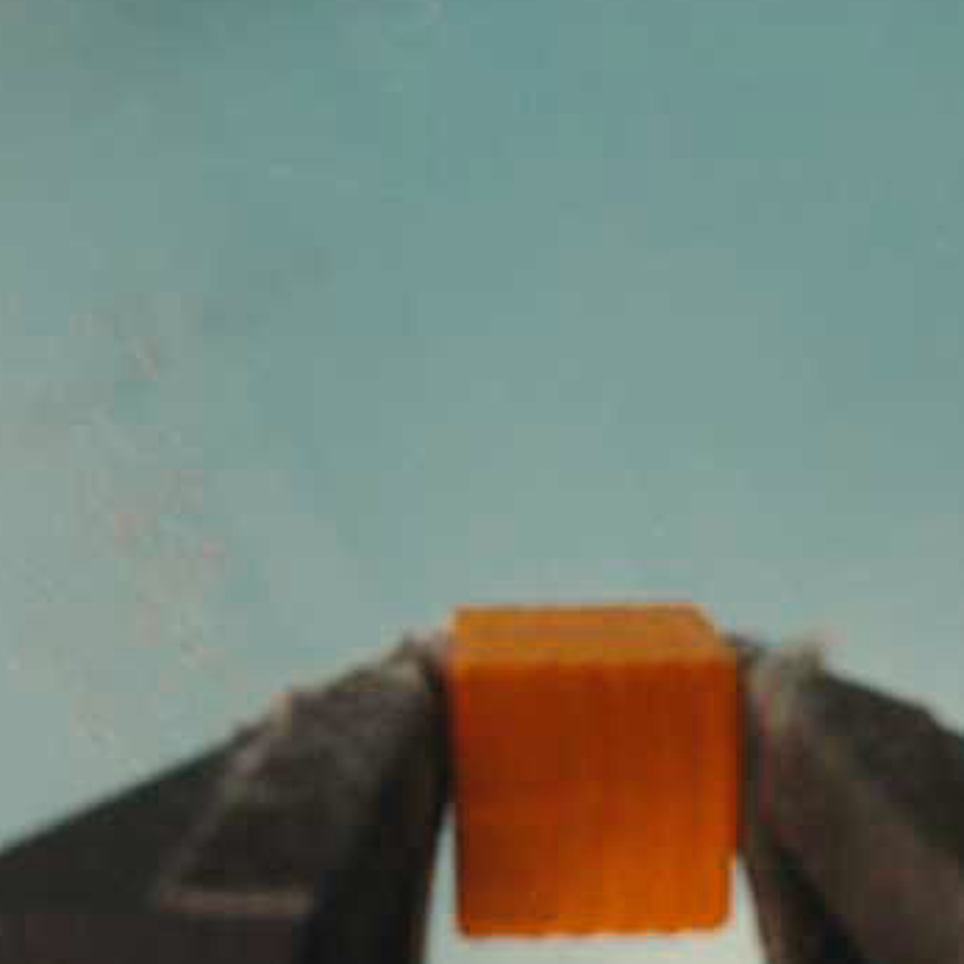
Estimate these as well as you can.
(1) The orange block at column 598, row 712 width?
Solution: About 2.2 centimetres
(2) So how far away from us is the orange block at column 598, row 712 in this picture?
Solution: About 13.7 centimetres
